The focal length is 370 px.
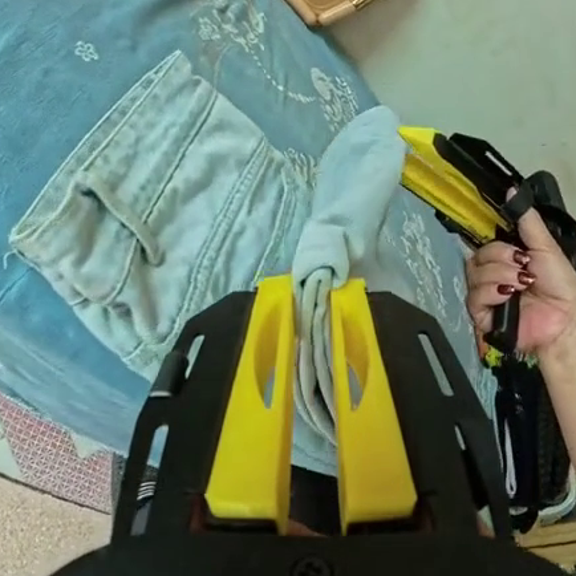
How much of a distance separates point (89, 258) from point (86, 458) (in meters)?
0.966

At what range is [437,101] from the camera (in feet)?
4.413

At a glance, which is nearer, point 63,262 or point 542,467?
point 63,262

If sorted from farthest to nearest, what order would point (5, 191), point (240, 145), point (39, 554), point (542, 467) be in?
point (542, 467), point (39, 554), point (240, 145), point (5, 191)

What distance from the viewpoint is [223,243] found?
0.396m

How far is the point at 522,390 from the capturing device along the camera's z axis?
1.255 metres

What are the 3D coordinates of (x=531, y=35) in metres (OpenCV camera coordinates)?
(0.903, -0.967, 1.024)

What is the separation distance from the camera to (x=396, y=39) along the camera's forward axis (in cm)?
118.7

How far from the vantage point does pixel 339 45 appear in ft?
3.961

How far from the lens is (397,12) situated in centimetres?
110.7

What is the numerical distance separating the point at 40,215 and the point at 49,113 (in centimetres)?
12.1

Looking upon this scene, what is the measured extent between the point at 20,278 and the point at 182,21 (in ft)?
1.722

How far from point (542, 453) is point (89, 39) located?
1.649 meters

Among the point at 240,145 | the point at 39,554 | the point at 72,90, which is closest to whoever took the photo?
the point at 72,90

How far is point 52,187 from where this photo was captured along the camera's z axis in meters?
0.304

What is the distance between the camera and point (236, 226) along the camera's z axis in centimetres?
41.8

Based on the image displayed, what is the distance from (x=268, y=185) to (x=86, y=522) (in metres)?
1.110

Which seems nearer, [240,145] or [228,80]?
[240,145]

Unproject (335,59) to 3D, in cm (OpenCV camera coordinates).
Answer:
(14.8, -77.6, 112.1)

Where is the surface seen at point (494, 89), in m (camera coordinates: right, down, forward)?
(0.822, -0.809, 1.238)

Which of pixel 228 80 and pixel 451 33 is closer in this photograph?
pixel 228 80

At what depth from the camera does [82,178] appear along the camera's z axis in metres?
0.318

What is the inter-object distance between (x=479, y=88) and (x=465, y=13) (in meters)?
0.315
